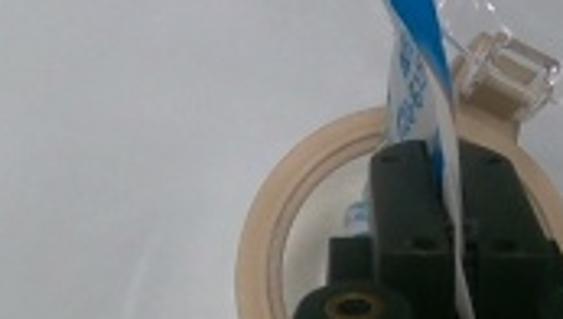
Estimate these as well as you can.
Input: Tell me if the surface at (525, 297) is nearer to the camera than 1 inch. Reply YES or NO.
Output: NO.
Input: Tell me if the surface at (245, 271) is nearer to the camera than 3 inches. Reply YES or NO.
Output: NO.
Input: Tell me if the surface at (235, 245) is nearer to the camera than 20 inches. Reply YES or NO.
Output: YES.
